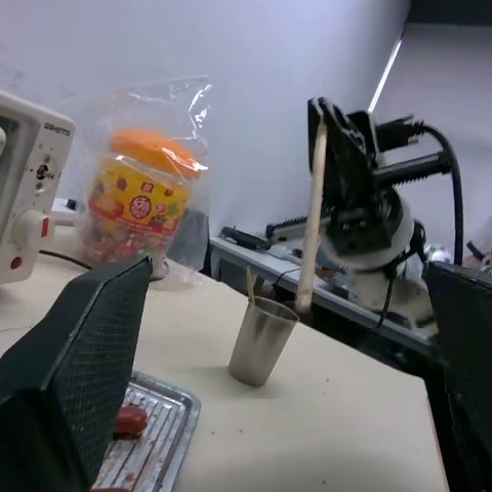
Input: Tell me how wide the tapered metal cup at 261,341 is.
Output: Approx. 5.1cm.
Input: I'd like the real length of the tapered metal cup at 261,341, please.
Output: Approx. 9.7cm.
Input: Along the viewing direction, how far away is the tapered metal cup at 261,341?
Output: Approx. 43.2cm.
